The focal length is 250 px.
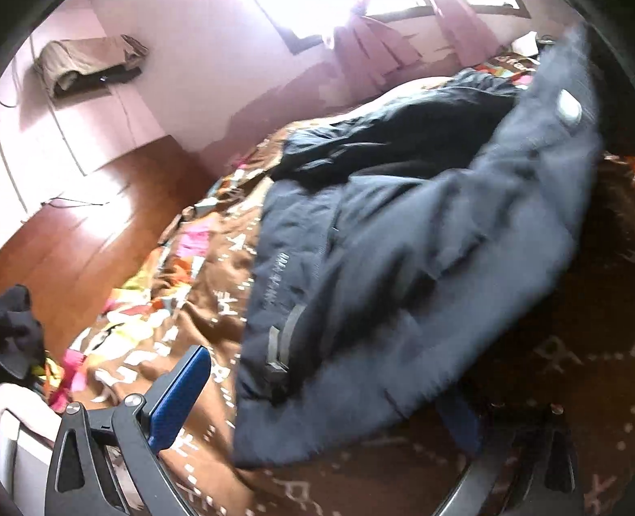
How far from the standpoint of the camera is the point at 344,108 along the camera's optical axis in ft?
4.07

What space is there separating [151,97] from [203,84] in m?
0.42

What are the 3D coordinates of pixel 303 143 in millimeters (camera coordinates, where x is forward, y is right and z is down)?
(362, -20, -179)

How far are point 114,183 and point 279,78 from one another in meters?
1.03

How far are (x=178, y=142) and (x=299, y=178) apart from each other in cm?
145.3

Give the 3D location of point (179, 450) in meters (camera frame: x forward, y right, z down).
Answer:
(0.118, -0.098, 0.134)

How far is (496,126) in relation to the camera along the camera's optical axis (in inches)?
8.34

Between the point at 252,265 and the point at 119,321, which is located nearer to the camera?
the point at 252,265

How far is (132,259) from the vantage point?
0.77 metres

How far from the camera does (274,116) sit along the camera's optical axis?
130.2cm

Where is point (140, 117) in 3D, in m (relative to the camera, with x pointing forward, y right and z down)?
(1.096, -1.089, -0.911)

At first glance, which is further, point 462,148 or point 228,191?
point 228,191

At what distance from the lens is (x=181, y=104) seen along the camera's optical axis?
4.015 ft

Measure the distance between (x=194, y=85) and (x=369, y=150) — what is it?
1545mm

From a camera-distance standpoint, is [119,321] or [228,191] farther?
[228,191]

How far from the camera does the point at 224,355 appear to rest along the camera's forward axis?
9.36 inches

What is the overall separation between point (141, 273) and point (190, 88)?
1286 millimetres

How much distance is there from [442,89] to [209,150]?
5.013 ft

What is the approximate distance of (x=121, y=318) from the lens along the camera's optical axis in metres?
0.41

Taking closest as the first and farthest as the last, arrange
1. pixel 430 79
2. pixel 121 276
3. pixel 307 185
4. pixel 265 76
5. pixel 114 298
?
pixel 307 185 → pixel 114 298 → pixel 430 79 → pixel 121 276 → pixel 265 76

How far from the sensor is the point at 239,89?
1.20 m

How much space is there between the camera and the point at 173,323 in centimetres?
33.9

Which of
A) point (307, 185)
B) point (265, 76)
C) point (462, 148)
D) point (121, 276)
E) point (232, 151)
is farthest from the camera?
point (232, 151)
